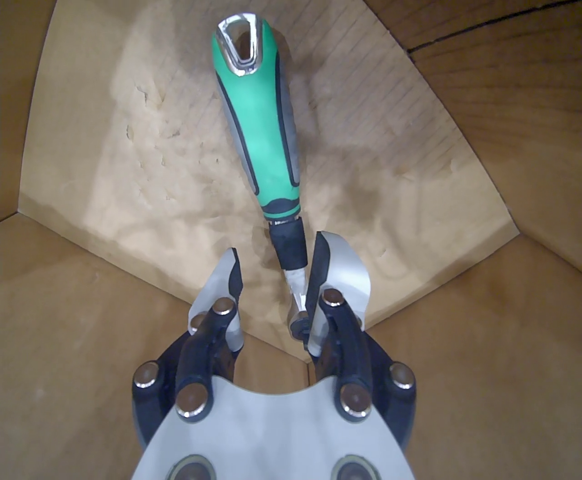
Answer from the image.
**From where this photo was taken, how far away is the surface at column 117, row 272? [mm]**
About 180 millimetres

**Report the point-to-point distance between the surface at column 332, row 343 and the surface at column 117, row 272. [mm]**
About 188 millimetres

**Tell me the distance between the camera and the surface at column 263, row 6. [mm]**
About 91 millimetres

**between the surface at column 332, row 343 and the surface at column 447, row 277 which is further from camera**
The surface at column 447, row 277

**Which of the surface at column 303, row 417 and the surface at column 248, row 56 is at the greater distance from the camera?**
The surface at column 248, row 56

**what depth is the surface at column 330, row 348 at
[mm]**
About 75 millimetres

